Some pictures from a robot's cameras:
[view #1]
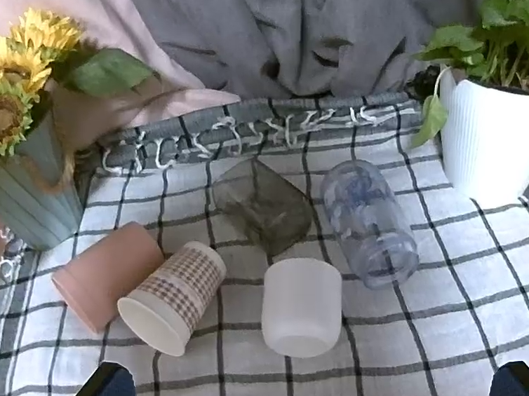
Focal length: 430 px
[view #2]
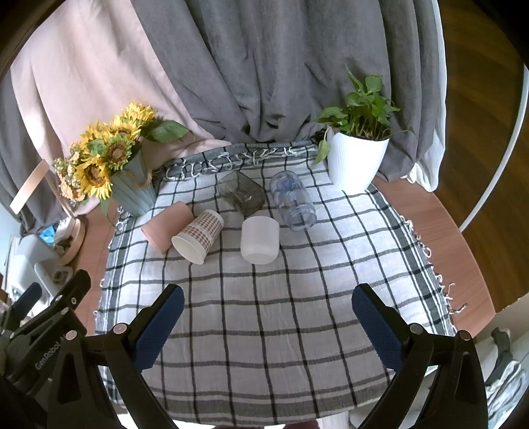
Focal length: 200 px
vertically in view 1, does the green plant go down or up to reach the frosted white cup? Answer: Down.
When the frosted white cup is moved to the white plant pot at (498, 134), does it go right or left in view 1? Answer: Right.
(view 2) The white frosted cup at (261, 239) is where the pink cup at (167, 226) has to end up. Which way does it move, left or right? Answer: Right.
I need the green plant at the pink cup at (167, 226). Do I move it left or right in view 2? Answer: Left.
